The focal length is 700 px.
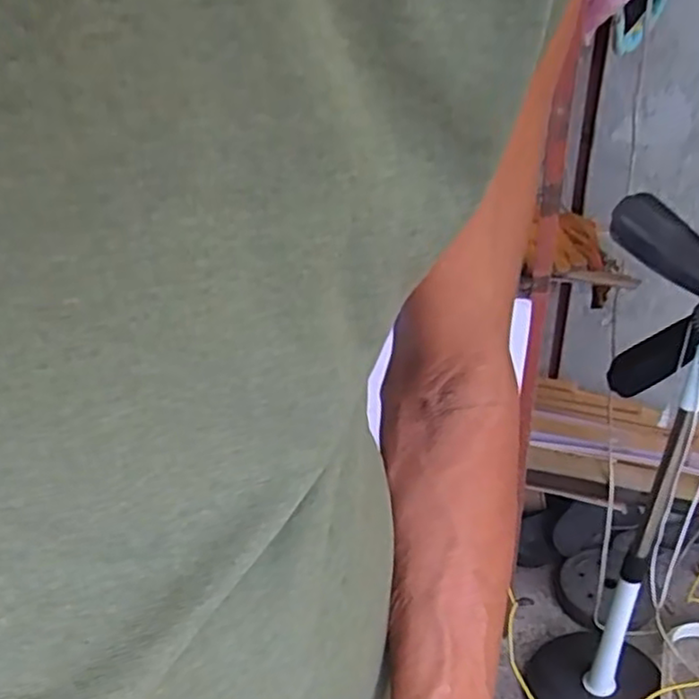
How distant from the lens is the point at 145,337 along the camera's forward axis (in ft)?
0.653

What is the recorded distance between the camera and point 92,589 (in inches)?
8.91

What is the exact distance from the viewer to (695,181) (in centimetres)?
129.2

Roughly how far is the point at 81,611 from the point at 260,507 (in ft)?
0.219

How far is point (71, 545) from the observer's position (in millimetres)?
217

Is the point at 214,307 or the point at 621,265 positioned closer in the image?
the point at 214,307

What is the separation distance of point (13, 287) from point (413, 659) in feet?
0.769

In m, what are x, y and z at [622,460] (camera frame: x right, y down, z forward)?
(0.467, 0.197, 1.144)

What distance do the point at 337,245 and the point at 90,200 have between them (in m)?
0.063

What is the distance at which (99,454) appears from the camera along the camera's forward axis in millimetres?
207

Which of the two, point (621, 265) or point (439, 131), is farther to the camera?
point (621, 265)

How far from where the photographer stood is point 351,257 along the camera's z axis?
0.212 metres

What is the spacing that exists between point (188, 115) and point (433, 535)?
22.1cm

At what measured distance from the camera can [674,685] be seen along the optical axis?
1.189 metres

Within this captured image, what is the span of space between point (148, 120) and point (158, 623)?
145 millimetres

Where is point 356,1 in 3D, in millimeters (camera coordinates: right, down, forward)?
(3, -78, 193)

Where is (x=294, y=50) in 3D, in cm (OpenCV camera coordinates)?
(-1.1, -6.4, 18.2)

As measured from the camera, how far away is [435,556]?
0.326 m

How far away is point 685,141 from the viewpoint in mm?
1315

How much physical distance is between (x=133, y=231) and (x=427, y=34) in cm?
8.8
